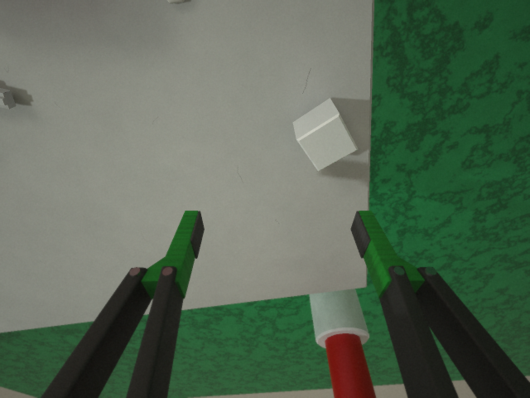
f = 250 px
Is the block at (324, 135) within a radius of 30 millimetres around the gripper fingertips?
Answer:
no
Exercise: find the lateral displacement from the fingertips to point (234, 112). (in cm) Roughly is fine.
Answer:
3 to the left
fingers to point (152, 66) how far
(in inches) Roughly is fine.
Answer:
5
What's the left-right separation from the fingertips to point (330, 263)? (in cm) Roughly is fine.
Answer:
8 to the right
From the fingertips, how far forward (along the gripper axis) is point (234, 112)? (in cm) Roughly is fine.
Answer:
8
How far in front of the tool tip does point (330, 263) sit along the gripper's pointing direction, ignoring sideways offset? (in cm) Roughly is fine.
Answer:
8
